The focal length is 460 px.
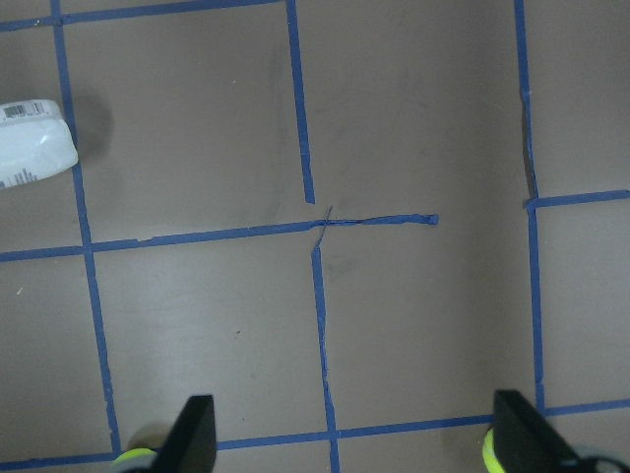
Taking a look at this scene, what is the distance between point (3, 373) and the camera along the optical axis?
50.7cm

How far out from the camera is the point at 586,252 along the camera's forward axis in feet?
1.667

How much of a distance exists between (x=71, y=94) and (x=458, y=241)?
0.445 metres

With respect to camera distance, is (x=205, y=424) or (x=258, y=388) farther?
(x=258, y=388)

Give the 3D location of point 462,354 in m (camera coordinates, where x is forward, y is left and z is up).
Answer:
(0.516, -0.165, -0.131)

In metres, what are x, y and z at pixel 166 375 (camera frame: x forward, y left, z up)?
(0.511, 0.167, -0.154)

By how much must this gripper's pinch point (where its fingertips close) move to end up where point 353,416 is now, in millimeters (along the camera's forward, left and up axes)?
(360, -31, -145)

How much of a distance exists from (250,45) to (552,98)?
0.328 meters

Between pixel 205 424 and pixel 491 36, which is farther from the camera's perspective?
pixel 491 36

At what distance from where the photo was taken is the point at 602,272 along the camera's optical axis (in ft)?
1.675

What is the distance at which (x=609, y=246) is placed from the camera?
0.508 meters

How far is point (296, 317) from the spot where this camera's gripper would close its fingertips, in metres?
0.351

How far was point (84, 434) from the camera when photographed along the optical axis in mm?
515

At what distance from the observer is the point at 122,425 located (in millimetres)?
515

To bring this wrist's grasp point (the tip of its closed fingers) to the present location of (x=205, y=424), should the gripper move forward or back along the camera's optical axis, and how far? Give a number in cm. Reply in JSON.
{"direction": "back", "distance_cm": 2.6}

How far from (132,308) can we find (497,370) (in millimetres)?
415

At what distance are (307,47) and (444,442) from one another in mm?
465

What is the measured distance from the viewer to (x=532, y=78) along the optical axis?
0.489 m

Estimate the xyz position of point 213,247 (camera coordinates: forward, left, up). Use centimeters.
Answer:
(49.9, 11.3, -1.0)

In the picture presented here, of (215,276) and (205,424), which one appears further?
(215,276)

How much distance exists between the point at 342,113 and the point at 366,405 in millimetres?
325

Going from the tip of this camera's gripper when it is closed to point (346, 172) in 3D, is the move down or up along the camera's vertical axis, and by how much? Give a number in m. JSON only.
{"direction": "up", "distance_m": 0.128}

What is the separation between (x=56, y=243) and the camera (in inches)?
19.51

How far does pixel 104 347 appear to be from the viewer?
50.6 cm

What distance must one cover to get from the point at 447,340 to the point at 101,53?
1.590 feet
